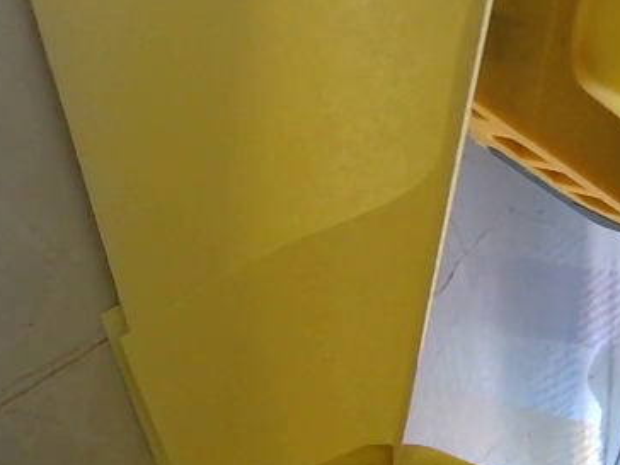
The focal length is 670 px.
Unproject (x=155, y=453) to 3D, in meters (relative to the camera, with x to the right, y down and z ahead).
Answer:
(-0.021, 0.030, 0.094)

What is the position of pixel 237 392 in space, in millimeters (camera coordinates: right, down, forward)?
(-10, 23, 97)

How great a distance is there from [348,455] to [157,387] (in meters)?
0.03

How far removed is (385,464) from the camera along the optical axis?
83mm

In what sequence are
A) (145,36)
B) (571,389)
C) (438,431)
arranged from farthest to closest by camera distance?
(571,389), (438,431), (145,36)

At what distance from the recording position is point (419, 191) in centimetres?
9.5

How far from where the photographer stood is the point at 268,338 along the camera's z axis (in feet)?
0.32

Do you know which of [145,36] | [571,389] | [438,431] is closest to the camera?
[145,36]

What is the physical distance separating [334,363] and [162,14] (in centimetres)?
5.4

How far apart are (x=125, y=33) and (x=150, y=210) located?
21 millimetres

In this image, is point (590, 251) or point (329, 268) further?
point (590, 251)

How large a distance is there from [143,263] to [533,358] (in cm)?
20.9

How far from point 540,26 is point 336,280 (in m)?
0.05

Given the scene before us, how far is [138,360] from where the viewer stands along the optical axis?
88mm

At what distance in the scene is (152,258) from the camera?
0.283 ft

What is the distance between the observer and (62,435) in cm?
8.1

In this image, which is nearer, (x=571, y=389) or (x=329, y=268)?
(x=329, y=268)

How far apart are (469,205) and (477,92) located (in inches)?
3.06

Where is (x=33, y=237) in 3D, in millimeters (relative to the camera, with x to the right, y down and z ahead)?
(-30, 1, 76)

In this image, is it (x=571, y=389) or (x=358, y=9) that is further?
(x=571, y=389)

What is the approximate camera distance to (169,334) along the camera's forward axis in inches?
3.53

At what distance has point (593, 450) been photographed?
40.4cm

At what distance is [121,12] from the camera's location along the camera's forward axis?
0.08 metres
